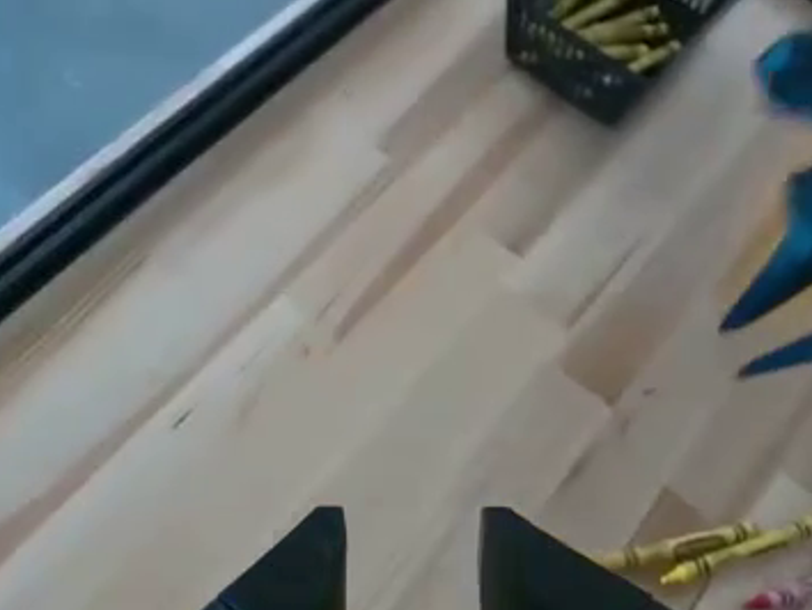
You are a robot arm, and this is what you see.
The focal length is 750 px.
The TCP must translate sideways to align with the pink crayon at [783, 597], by 202 millimeters to the right.
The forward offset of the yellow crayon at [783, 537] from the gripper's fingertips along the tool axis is 234 millimeters.
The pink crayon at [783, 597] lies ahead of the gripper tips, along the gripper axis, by 216 millimeters.
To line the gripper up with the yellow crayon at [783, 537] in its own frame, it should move 208 millimeters to the right and 129 millimeters down.
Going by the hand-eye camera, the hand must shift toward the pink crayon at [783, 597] down.
